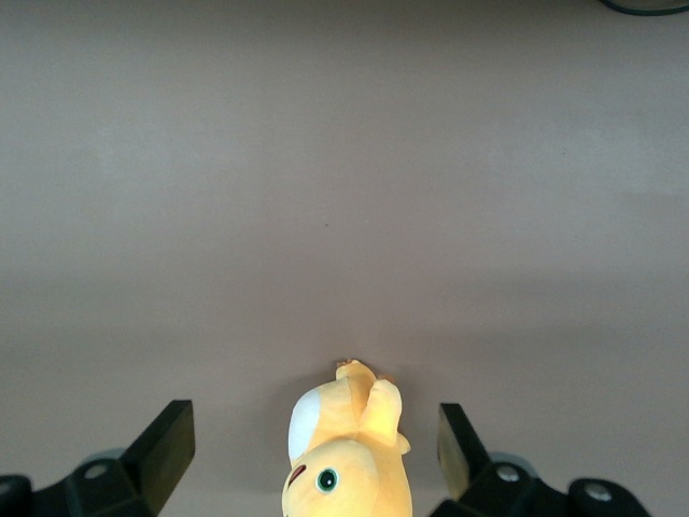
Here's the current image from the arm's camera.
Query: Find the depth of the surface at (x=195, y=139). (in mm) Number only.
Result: 524
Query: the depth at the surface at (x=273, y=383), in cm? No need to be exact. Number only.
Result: 56
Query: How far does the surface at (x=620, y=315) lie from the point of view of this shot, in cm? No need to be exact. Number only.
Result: 54
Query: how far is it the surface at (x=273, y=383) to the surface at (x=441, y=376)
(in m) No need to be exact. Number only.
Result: 0.22
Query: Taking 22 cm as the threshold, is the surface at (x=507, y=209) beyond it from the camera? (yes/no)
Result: yes
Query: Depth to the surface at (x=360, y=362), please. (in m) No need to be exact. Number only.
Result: 0.55
